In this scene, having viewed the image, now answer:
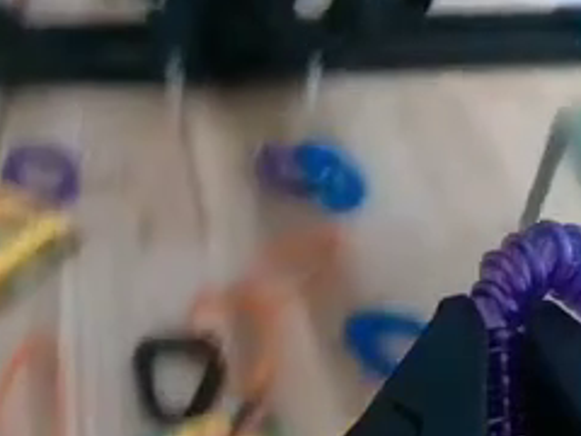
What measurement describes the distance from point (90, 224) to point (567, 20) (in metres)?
0.49

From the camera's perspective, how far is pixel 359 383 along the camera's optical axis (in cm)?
43.1

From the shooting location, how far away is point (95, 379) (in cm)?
43.3

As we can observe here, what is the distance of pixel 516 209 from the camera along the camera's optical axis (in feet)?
1.78

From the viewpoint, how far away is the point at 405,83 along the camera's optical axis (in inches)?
26.00

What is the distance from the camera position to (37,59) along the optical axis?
629 mm

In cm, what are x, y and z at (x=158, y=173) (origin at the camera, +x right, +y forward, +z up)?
(-8.7, 56.1, 3.1)

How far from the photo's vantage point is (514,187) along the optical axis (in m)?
0.56

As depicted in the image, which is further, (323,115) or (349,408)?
(323,115)

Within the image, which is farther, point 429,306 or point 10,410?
point 429,306

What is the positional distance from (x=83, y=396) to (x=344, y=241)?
182 millimetres

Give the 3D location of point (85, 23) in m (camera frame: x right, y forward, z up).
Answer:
(-0.162, 0.669, 0.159)

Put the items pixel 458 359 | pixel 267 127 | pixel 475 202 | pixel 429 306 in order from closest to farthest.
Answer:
pixel 458 359
pixel 429 306
pixel 475 202
pixel 267 127

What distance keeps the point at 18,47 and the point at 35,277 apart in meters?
0.23

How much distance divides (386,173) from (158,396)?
23.6 cm

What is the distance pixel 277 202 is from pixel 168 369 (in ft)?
0.49

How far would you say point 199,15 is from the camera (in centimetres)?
61.9

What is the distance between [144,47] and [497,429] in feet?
1.96

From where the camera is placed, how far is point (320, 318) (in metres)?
0.46

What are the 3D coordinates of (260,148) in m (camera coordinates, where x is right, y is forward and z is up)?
(-0.019, 0.585, 0.051)

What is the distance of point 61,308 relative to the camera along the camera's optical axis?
469 millimetres

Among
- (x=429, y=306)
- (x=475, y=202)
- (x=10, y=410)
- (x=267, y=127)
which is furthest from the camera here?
(x=267, y=127)

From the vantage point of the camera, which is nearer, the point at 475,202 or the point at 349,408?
the point at 349,408
